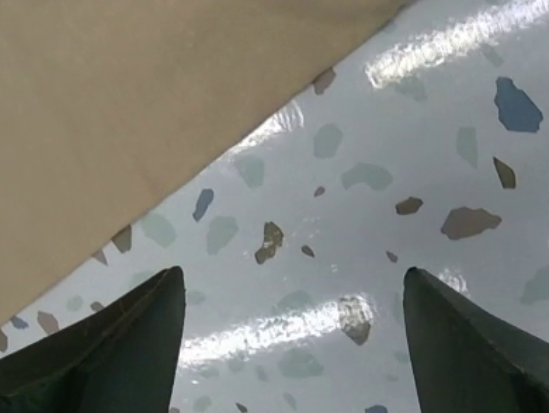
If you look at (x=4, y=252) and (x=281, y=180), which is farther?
(x=4, y=252)

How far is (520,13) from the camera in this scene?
18.0 centimetres

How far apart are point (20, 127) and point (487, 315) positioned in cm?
23.7

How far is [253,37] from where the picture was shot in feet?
0.708

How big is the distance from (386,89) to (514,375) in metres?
0.142

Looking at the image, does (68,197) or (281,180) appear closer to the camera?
(281,180)

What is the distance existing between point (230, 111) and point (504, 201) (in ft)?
0.364

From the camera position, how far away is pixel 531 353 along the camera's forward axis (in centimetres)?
8.6

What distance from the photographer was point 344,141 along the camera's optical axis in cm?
21.0

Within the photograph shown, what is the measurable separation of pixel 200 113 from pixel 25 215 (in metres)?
0.112

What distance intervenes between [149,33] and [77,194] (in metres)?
0.084

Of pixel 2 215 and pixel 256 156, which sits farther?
pixel 2 215

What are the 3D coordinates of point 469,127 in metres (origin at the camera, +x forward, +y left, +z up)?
(0.193, -0.069, 0.028)

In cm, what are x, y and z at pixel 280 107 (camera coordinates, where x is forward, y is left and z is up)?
(21.7, -0.2, 3.9)

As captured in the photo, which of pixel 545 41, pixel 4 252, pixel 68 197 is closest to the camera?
pixel 545 41

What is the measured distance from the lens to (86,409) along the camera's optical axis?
82 millimetres

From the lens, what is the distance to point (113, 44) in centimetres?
24.0

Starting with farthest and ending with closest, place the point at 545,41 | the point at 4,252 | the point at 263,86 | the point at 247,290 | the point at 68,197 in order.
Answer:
the point at 4,252
the point at 68,197
the point at 247,290
the point at 263,86
the point at 545,41

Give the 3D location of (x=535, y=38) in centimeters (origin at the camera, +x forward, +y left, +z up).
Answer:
(17.9, -8.7, 5.6)

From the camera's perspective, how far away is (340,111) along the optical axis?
209mm

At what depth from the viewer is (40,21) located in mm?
251

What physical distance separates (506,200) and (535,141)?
2.3 cm

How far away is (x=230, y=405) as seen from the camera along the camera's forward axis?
0.838ft
